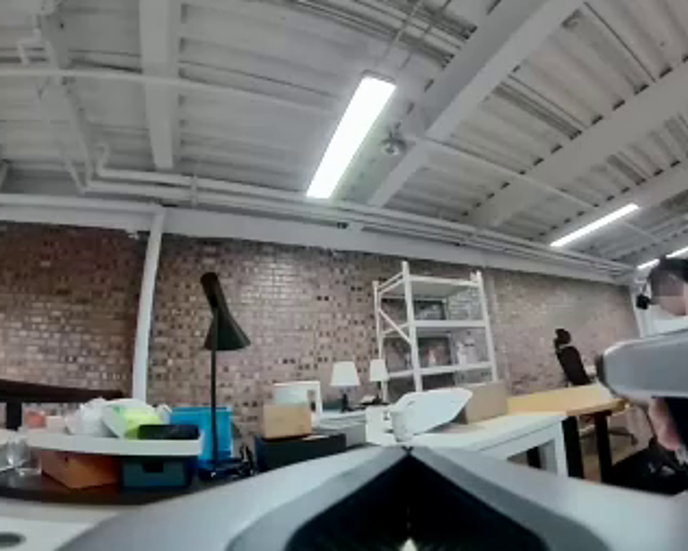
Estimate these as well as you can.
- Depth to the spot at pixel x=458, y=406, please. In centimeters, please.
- Approximately 100.7 centimeters.
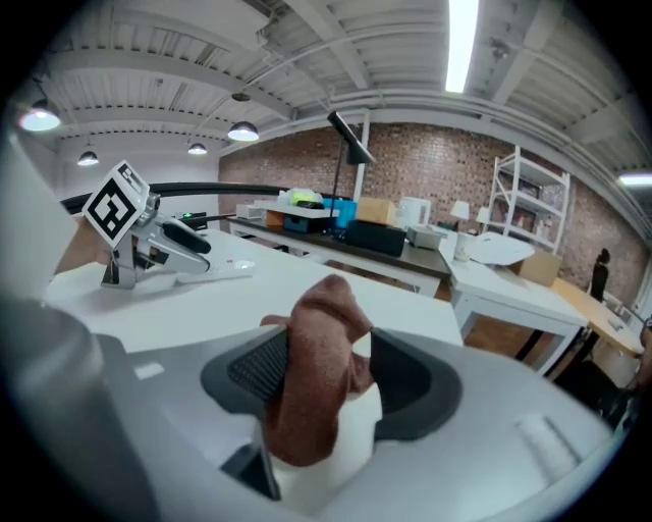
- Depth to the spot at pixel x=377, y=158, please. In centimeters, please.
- Approximately 229.9 centimeters.
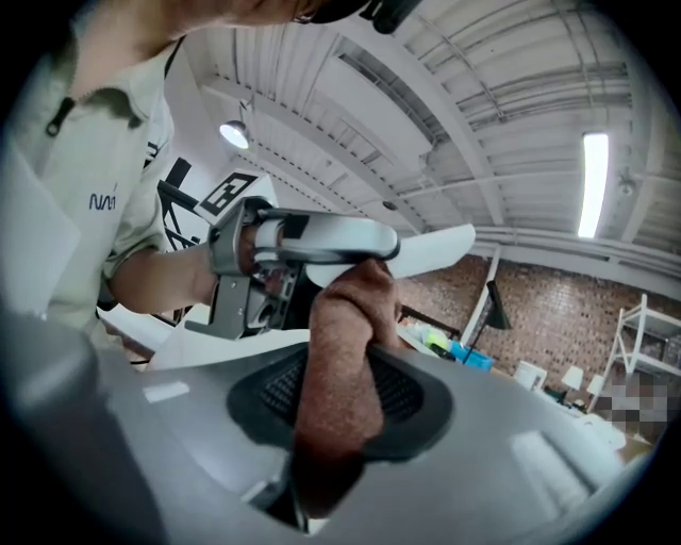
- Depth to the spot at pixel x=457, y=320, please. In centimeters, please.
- Approximately 232.6 centimeters.
